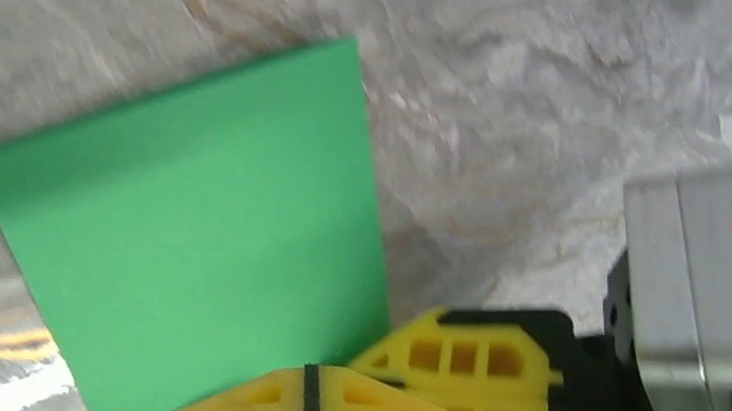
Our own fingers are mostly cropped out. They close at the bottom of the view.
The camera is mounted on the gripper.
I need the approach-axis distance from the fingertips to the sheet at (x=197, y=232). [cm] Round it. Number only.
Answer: 5
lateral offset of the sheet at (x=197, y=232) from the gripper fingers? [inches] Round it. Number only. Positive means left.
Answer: +1
